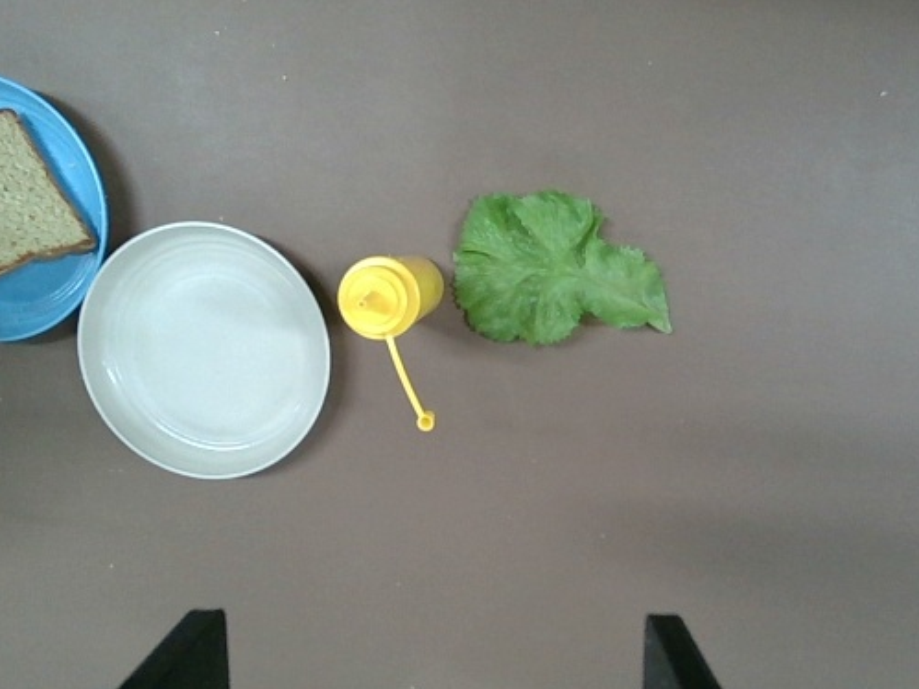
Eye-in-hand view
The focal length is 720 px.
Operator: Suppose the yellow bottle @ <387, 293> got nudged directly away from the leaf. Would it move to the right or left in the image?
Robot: left
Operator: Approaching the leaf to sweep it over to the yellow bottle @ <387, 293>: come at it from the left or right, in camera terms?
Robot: right
